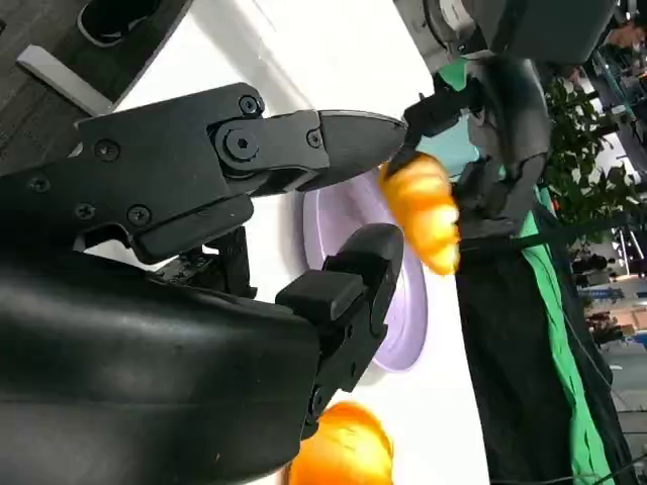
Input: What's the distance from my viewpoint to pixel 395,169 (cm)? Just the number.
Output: 26.9
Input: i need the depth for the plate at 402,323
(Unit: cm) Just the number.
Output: 35.5
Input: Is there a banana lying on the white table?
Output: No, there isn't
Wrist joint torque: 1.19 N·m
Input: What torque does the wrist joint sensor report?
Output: 1.19 N·m
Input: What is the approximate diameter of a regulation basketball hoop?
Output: A regulation basketball hoop is about 46 centimetres (18 inches) across.
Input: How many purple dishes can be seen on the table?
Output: There is one purple dish.
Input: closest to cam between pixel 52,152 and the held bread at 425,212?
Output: held bread at 425,212
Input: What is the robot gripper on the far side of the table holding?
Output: An orange-brown, croissant-shaped item
